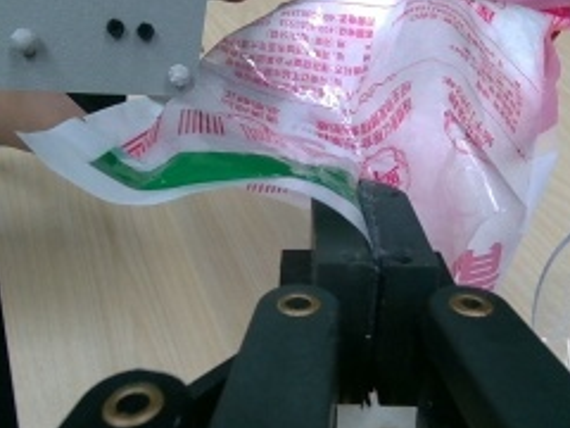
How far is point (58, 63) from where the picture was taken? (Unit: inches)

4.9 inches.

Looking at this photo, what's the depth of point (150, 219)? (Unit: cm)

34.5 centimeters.

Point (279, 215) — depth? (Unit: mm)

344 millimeters.

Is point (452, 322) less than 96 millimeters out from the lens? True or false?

True.

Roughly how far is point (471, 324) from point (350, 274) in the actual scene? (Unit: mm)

20 millimeters.

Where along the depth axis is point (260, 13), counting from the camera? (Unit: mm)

487 millimeters.

